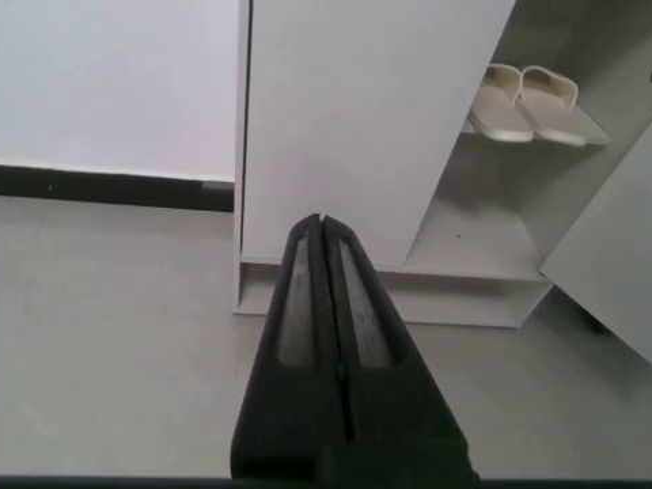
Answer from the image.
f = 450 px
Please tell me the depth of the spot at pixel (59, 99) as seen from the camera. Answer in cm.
72.7 cm
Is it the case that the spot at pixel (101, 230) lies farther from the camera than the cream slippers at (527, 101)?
yes
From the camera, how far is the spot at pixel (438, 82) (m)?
0.490 m
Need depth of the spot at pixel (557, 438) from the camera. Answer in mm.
705 mm
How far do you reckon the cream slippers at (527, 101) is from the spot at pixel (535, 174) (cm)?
18.5 cm
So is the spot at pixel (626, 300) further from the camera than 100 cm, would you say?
no
